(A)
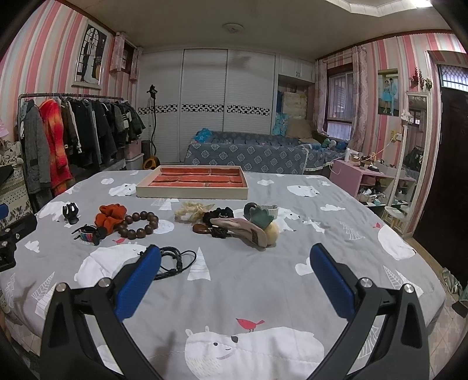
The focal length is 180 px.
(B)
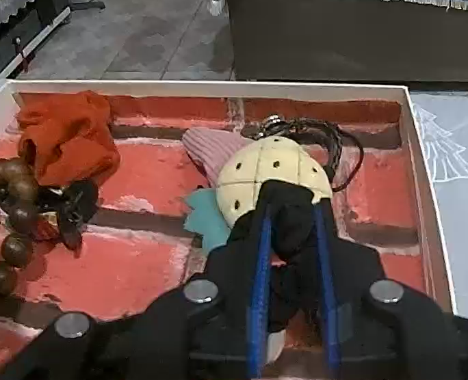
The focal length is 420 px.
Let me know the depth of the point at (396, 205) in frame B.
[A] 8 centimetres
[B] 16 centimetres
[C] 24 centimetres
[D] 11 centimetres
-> C
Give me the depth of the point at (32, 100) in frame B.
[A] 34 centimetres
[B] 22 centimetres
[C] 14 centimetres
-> A
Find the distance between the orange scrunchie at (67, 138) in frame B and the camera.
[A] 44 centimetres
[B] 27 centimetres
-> B
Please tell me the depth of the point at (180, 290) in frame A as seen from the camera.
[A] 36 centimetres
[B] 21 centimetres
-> B
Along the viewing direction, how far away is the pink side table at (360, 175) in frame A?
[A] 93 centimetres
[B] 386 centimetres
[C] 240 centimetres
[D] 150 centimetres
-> D
